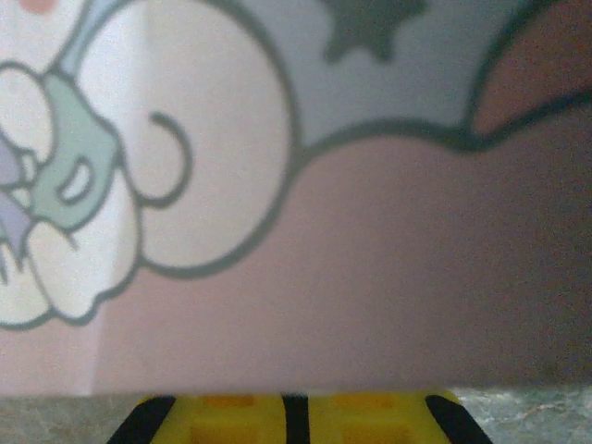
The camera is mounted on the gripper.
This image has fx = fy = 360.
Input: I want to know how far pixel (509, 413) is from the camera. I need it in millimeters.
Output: The depth is 91 mm.
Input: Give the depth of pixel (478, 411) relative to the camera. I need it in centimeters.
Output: Roughly 9.4 cm.
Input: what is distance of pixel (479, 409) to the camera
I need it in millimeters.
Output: Close to 94 mm.
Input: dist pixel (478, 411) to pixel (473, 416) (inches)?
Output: ~0.1 in
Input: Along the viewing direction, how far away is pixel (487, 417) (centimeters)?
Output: The camera is 9.4 cm from pixel (487, 417).
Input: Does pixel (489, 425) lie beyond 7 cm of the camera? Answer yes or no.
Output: Yes
